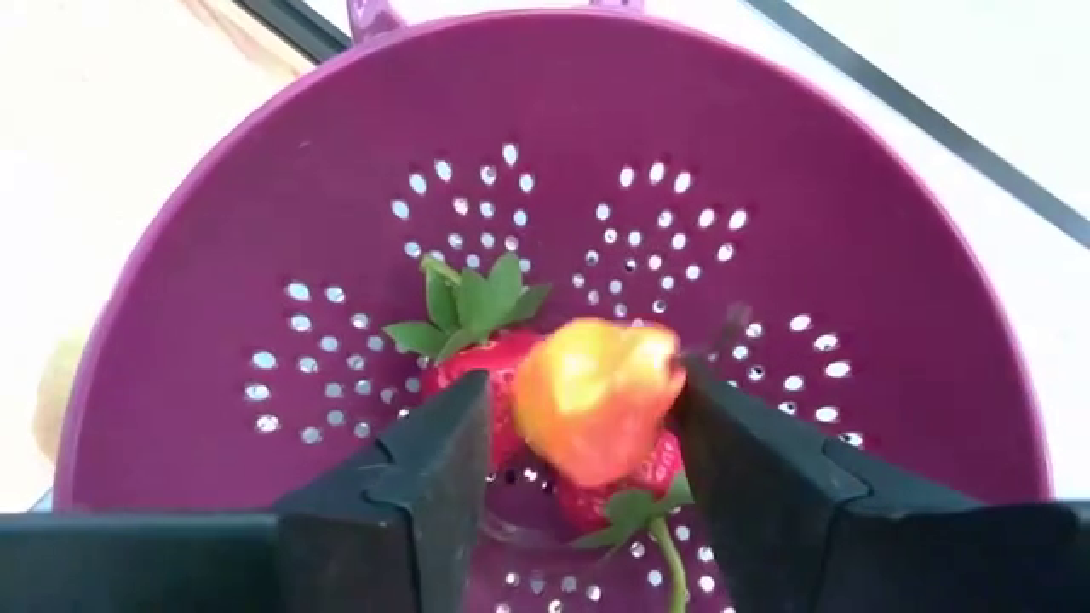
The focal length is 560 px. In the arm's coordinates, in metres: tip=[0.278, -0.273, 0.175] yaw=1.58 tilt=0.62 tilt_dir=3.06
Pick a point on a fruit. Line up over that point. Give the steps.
Fruit: at (595, 401)
Where the gripper would land: (595, 397)
Gap right in the picture ≈ -0.001 m
Gap up in the picture ≈ -0.001 m
Picture right, in the arm's axes = (cos(yaw), sin(yaw)) = (cos(1.58), sin(1.58)) = (-0.009, 1.000)
Picture up, in the arm's axes = (-sin(yaw), cos(yaw)) = (-1.000, -0.009)
Move = gap right × picture right + gap up × picture up = -0.001 × (-0.009, 1.000) + (-0.001) × (-1.000, -0.009) = (0.001, -0.001) m
New position = tip + move = (0.278, -0.273) + (0.001, -0.001) = (0.279, -0.274) m
Distance to move = √(0.001² + (-0.001)²) = 0.001 m
Lined up before moving (within 0.02 m)? 0.001 < 0.02, so yes
